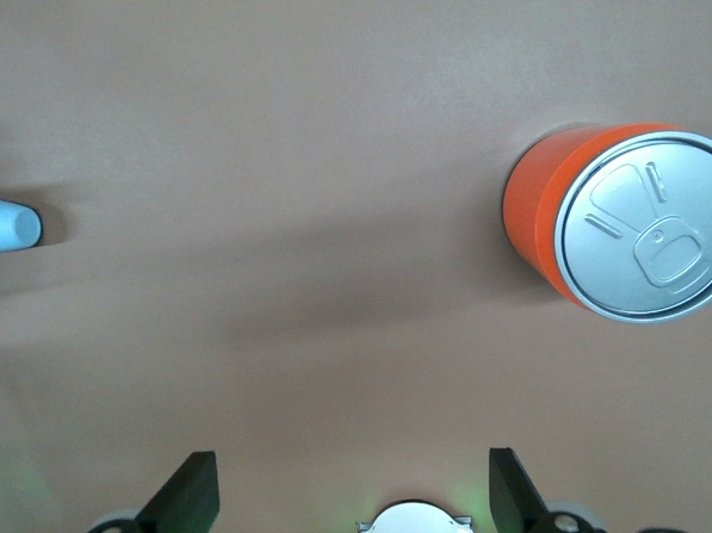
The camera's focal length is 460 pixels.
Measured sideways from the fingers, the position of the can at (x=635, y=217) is 22.3 centimetres right.
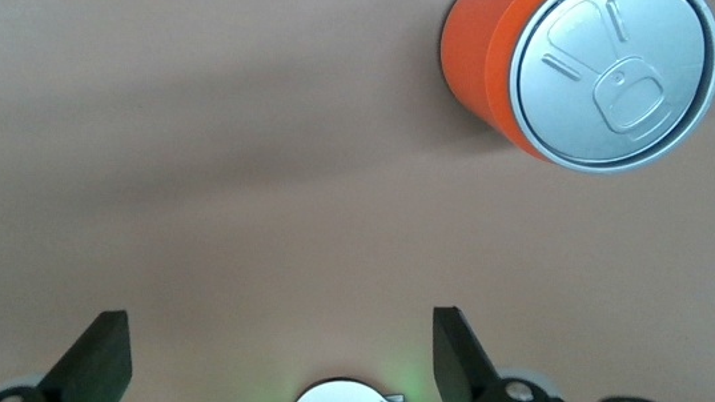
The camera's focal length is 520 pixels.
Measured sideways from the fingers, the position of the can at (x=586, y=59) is 22.3 centimetres right.
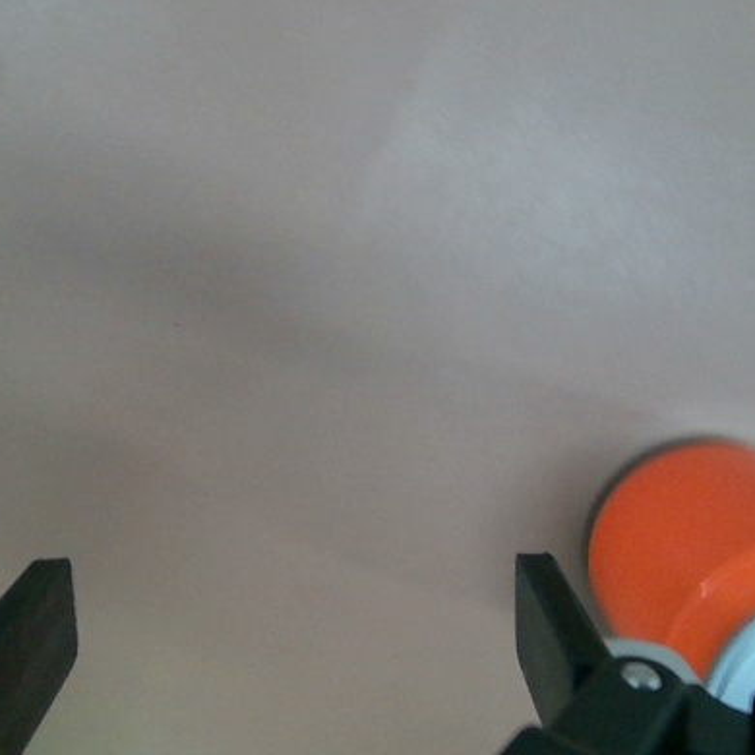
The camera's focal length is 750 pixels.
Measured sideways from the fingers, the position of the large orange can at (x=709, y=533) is 23.6 centimetres right.
